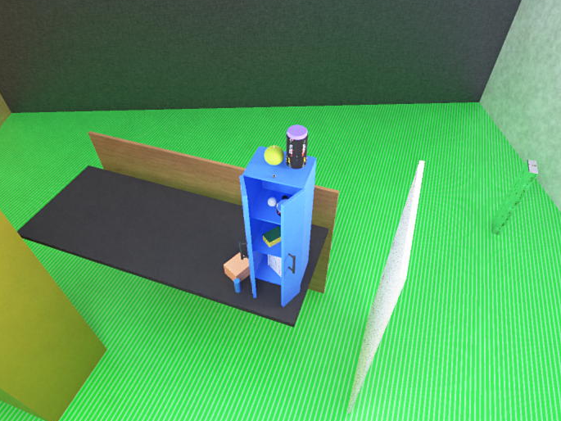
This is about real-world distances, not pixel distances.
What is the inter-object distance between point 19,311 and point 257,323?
1.401 m

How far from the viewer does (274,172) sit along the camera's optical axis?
144.9cm

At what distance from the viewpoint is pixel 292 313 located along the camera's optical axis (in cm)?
180.5

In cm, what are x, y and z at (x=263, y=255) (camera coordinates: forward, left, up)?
(202.5, 9.0, -23.3)

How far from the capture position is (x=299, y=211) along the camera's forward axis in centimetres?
143.4

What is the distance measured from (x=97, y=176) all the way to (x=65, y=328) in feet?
3.006

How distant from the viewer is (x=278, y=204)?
1602 millimetres

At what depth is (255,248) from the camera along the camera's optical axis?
1774 mm

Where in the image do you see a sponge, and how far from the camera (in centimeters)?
[273, 236], 177.1 centimeters

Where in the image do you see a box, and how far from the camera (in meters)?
(237, 268), 1.889 meters

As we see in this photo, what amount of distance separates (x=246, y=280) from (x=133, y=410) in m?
1.155

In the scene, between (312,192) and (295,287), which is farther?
(295,287)

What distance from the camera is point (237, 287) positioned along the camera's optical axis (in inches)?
72.71

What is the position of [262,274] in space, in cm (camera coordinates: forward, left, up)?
(194.5, 9.1, -32.2)

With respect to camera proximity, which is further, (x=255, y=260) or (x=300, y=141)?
(x=255, y=260)

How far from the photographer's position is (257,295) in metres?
1.872

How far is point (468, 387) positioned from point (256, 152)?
201.5 centimetres

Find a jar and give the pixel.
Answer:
[296, 147]

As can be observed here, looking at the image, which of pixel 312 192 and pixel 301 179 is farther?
pixel 312 192

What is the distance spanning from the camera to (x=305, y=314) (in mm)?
2729
